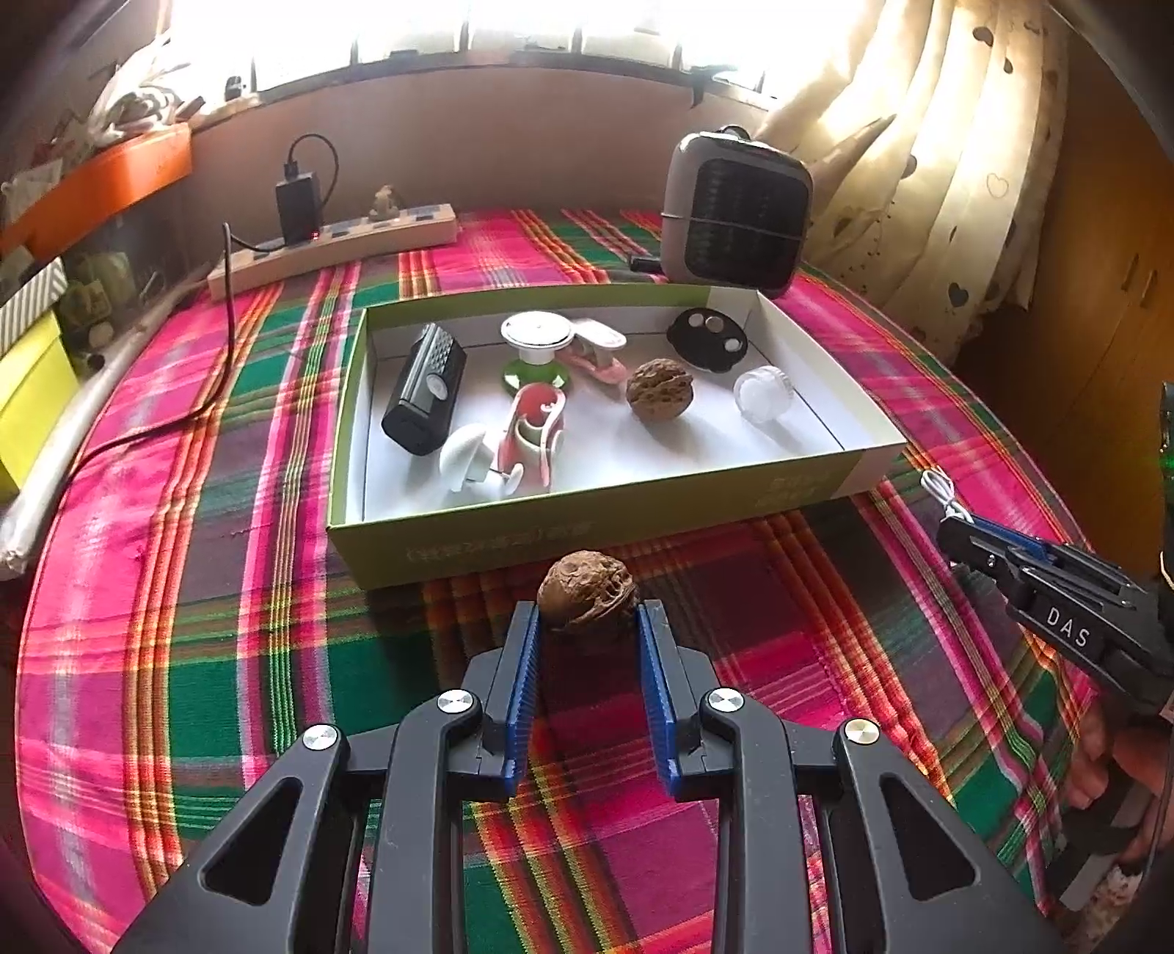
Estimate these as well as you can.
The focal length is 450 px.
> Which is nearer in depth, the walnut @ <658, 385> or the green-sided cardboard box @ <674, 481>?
green-sided cardboard box
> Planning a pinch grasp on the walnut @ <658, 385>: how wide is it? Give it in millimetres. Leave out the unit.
30
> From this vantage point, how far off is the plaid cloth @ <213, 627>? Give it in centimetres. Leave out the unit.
12.1
